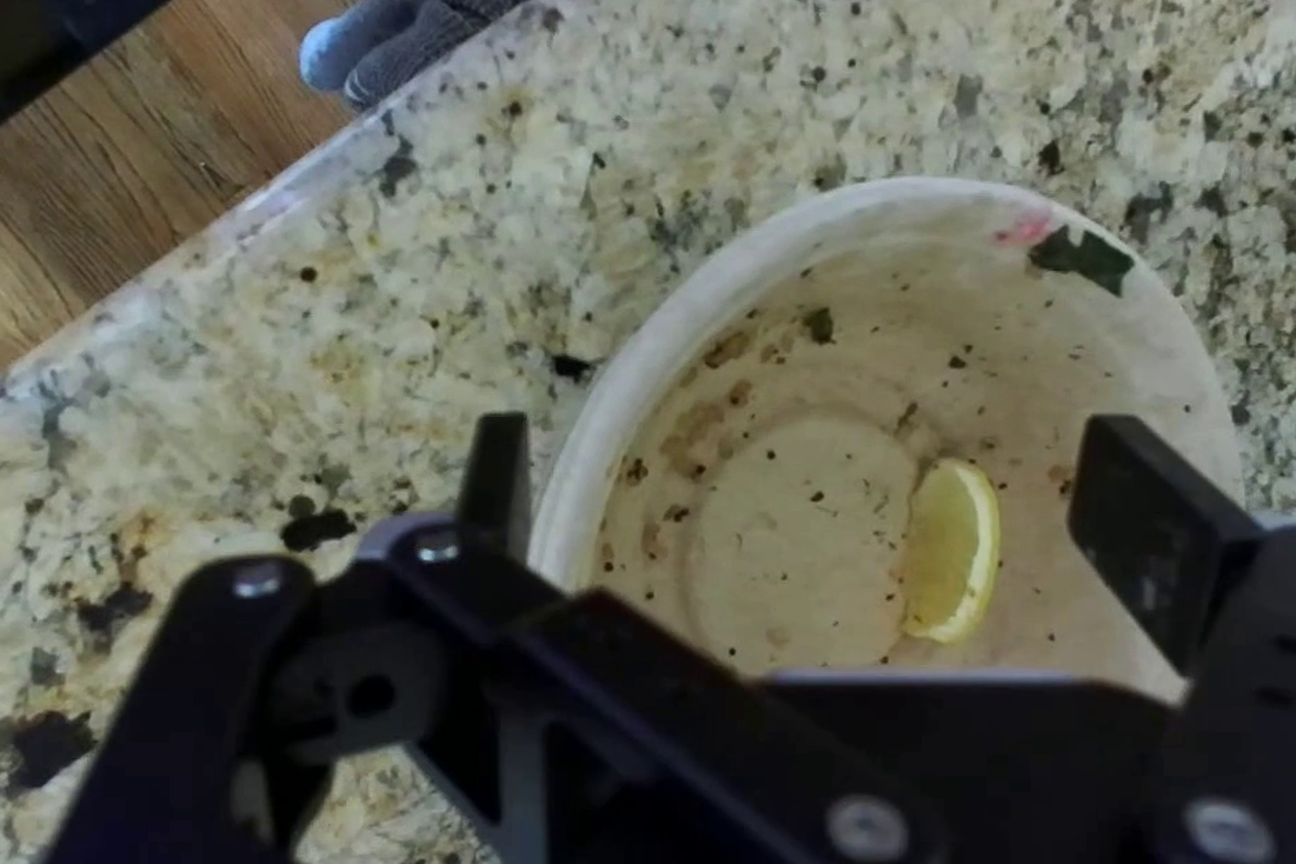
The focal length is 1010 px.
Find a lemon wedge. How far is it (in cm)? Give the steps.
Pixel: (953, 552)
Edge pixels: (938, 643), (967, 461)
Apparent size = sqrt((967 - 938)^2 + (643 - 461)^2) = 184 px
Actual size ≈ 5.4 cm
Distance = focal length * actual size / apparent size = 1010 * 5.4 / 184 = 29.6 cm
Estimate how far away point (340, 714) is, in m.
0.113
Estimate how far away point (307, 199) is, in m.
0.250
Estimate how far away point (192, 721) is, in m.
0.087
